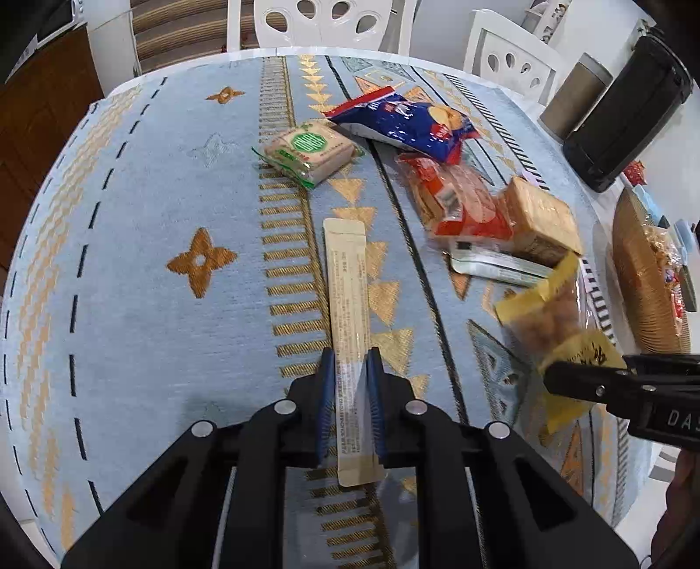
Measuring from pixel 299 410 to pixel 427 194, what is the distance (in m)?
0.14

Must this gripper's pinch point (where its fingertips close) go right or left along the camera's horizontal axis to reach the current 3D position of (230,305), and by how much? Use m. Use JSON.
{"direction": "left", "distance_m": 0.061}

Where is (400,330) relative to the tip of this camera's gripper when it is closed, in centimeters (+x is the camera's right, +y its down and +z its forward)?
(2.7, -1.3, 1.0)

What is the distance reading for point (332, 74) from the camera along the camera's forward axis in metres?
0.25

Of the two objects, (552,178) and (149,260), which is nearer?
(149,260)

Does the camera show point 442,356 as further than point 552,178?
No

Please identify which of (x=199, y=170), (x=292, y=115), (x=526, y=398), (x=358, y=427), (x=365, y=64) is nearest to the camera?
(x=358, y=427)

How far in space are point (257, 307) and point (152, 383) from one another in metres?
0.07

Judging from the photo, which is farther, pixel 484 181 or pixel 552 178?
pixel 552 178

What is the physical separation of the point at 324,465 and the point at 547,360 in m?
0.13

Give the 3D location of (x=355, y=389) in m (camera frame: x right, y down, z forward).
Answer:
(0.003, 0.046, 0.120)

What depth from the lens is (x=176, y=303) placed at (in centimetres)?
12.4

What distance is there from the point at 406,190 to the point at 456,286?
0.08 meters

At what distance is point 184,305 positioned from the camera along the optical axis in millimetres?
124

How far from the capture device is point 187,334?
119mm

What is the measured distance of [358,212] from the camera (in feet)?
0.54

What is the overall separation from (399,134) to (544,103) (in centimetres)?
77.9

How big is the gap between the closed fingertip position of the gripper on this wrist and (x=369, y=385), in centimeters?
2.0

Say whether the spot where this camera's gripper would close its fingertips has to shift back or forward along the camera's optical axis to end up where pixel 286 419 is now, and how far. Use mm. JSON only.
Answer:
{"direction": "back", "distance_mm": 58}

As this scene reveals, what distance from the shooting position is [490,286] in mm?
163

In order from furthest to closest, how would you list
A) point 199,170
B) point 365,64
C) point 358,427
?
point 365,64 → point 199,170 → point 358,427

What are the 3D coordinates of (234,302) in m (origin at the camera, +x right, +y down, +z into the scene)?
(-0.060, 0.007, 0.130)

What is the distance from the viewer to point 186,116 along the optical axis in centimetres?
18.3

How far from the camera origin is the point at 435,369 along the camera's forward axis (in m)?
0.14

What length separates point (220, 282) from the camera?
133mm

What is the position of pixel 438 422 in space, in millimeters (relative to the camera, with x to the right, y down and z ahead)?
(26, 39, 70)

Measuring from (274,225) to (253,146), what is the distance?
80 millimetres
